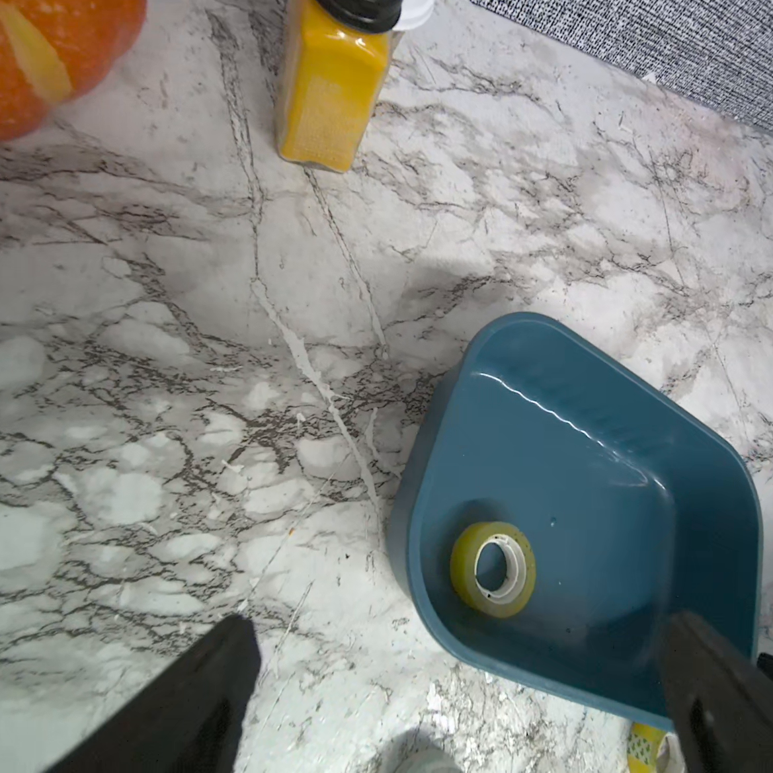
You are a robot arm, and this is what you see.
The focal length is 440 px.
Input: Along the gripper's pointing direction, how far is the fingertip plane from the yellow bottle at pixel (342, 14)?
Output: 15.8 cm
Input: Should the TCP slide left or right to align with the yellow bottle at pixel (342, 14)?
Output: left
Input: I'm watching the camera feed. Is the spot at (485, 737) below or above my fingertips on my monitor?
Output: below
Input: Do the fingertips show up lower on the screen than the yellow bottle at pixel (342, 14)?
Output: yes
